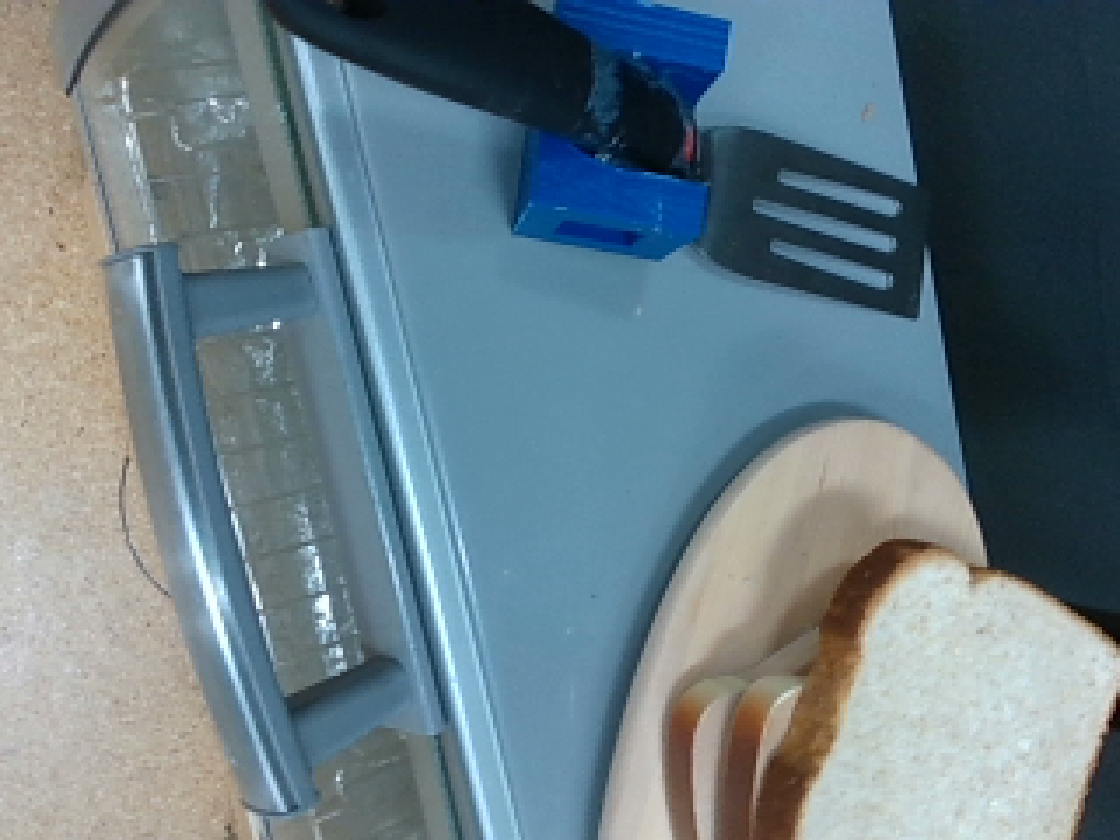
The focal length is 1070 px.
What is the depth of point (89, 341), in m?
0.46
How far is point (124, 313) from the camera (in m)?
0.23
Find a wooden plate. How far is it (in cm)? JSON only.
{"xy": [841, 488], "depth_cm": 30.2}
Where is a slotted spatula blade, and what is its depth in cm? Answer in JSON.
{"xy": [806, 218], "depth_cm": 31.5}
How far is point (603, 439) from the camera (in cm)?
28.7
